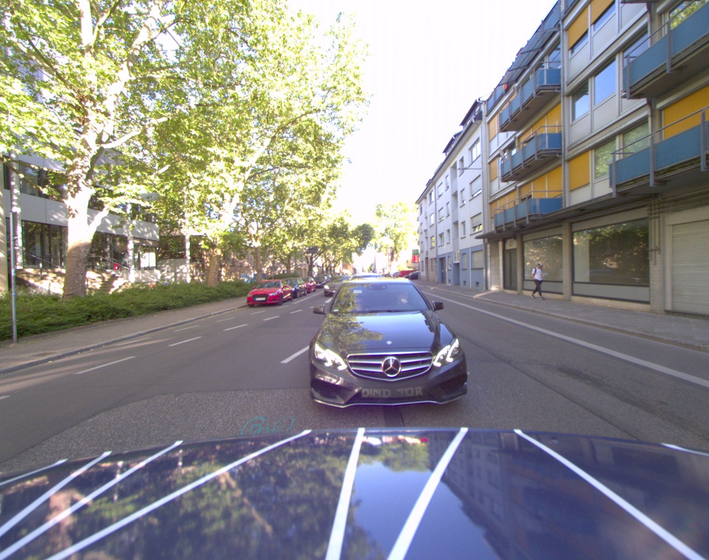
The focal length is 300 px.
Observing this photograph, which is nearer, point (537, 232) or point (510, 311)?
point (510, 311)

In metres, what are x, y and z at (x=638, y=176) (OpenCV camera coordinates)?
(7.51, -2.74, 7.80)

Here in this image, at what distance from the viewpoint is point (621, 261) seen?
1632cm

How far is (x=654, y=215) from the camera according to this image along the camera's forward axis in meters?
8.77

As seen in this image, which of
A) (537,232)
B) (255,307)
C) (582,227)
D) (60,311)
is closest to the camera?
(60,311)

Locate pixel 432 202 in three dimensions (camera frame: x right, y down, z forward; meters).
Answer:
(9.95, -9.79, 38.10)

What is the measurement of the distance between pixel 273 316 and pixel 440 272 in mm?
26661

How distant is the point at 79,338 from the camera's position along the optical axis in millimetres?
8896

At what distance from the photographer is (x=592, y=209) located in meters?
10.2

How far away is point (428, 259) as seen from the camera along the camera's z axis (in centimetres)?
4369

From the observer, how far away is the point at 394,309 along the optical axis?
5481mm

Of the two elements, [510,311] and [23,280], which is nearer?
[510,311]

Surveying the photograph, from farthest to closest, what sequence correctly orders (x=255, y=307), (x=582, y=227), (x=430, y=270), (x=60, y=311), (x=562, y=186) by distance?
(x=430, y=270), (x=255, y=307), (x=562, y=186), (x=582, y=227), (x=60, y=311)

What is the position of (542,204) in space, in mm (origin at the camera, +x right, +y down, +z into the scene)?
(8099, -3222, 12779)

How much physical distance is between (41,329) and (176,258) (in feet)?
120

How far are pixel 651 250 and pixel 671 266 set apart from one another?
0.63m

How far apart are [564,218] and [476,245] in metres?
11.1

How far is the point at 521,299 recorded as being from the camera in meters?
15.6

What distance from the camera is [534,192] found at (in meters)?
15.3

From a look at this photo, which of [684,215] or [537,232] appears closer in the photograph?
[684,215]

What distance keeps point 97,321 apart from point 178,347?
4622 millimetres

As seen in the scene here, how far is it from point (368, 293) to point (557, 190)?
12860mm

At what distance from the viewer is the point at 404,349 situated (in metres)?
3.26
